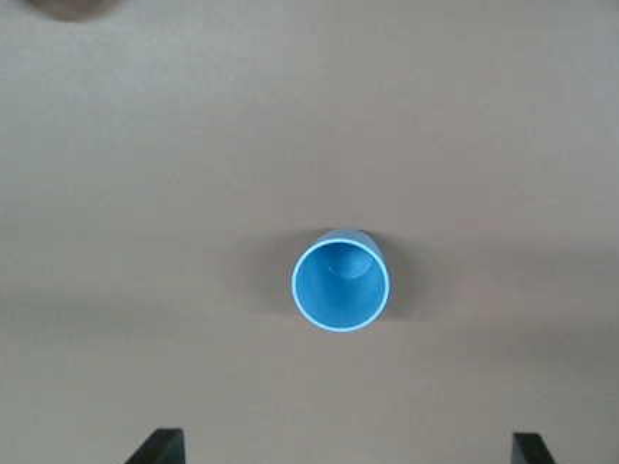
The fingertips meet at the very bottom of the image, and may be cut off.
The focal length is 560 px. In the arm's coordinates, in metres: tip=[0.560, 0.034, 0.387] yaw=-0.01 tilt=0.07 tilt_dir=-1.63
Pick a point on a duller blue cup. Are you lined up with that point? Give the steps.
Duller blue cup: pixel (339, 283)
Spot straight below the gripper: (374, 242)
Offset right in the image ≈ -0.037 m
Offset up in the image ≈ -0.049 m
Image right, in the arm's axes = (cos(yaw), sin(yaw)) = (cos(-0.01), sin(-0.01)) = (1.000, -0.010)
Image up, in the arm's axes = (-sin(yaw), cos(yaw)) = (0.010, 1.000)
Move = offset right · image right + offset up · image up = -0.037 · (1.000, -0.010) + (-0.049) · (0.010, 1.000) = (-0.037, -0.049) m
New position = tip + move = (0.560, 0.034) + (-0.037, -0.049) = (0.523, -0.015) m
Length of the move = √((-0.037)² + (-0.049)²) = 0.061 m
Lined up (within 0.02 m)? 0.061 ≥ 0.02, so no
